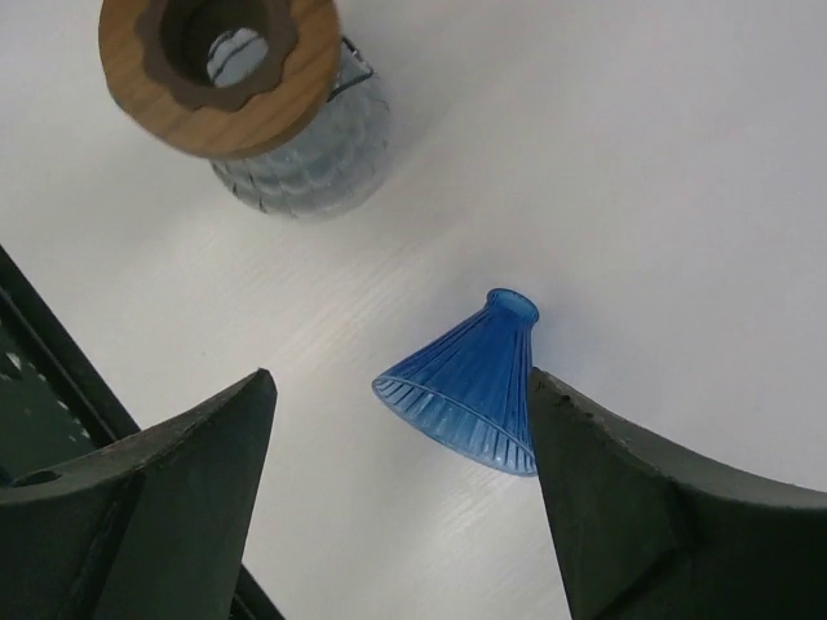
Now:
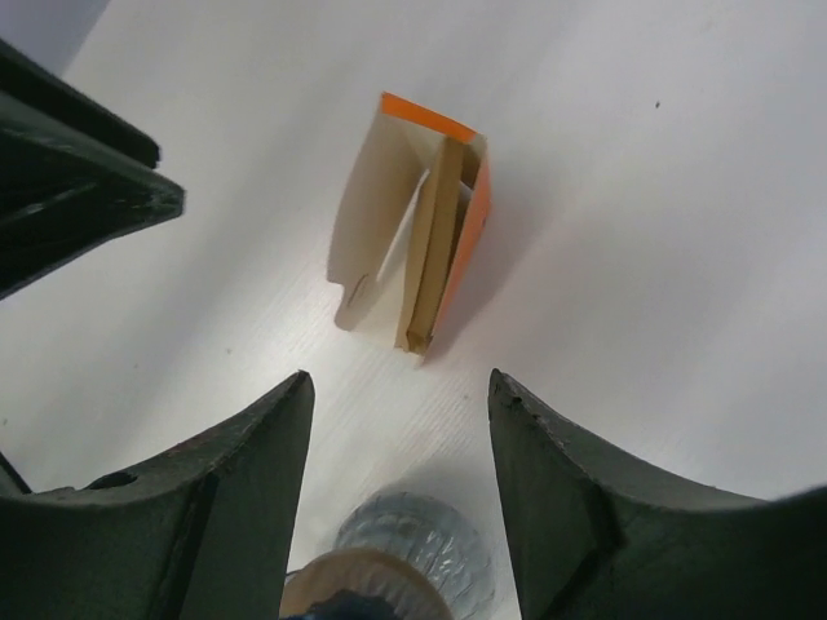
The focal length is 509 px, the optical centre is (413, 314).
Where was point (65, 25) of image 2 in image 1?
out of view
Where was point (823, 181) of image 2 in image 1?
out of view
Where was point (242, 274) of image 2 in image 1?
out of view
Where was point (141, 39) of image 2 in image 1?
out of view
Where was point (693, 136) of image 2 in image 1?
out of view
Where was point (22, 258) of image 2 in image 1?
moved
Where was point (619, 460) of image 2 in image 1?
on the gripper
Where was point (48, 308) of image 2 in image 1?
out of view
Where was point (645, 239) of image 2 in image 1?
out of view
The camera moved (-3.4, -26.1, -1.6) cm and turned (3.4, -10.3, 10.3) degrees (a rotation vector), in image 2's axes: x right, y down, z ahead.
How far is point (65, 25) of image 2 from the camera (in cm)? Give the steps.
Match in image 1: out of view, so can't triangulate
Estimated depth ≈ 48.4 cm
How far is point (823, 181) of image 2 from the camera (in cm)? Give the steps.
Match in image 1: out of view, so can't triangulate
Estimated depth ≈ 29.3 cm
